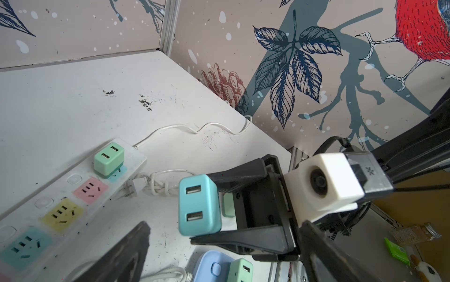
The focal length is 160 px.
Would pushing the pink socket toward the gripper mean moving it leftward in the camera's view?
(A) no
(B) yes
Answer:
A
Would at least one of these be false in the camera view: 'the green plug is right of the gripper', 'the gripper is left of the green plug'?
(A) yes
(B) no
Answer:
A
